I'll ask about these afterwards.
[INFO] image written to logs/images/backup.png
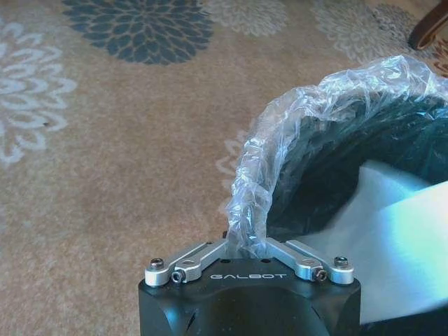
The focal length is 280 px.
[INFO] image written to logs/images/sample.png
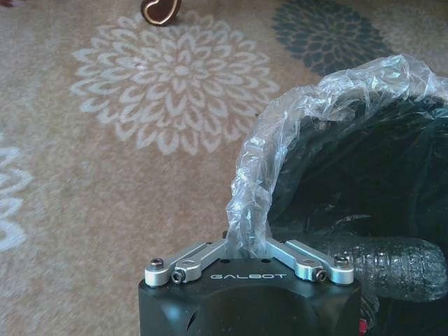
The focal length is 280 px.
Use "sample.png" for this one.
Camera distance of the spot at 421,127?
20.9 cm
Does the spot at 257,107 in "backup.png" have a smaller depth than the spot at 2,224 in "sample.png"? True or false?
false
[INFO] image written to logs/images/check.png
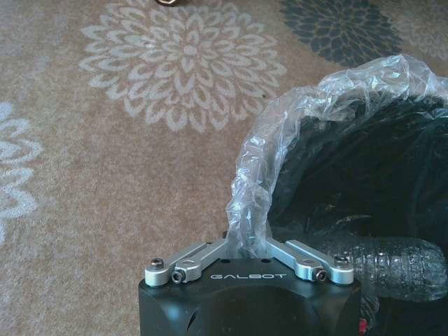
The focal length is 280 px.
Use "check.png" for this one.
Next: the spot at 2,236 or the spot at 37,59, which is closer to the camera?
the spot at 2,236
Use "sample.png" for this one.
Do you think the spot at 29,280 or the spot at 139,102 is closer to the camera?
the spot at 29,280
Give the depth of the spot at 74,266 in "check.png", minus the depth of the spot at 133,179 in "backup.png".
-12.1 cm
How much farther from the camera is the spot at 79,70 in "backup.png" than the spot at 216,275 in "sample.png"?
45.8 cm
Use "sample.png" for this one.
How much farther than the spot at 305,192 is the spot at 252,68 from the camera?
42.6 cm
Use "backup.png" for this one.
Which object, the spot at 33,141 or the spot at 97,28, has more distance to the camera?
the spot at 97,28
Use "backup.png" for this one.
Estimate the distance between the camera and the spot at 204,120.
62.4 cm
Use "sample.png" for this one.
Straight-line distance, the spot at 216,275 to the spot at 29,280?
38.8 cm
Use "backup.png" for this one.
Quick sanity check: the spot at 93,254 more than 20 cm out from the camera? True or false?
true
